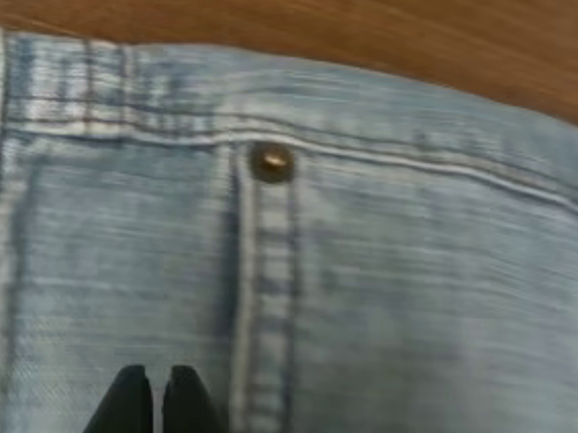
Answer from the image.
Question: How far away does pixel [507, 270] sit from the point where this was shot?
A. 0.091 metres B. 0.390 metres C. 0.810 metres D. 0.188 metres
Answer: D

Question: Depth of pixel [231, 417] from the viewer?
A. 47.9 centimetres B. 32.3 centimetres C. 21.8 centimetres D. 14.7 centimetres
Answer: D

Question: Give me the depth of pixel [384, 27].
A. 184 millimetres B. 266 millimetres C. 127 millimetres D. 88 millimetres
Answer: A

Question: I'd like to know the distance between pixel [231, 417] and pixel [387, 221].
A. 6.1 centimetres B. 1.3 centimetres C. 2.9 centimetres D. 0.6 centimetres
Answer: A

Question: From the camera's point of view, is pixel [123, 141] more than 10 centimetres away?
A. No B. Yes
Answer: B

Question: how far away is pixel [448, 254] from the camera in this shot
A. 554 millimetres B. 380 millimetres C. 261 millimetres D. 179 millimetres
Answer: D

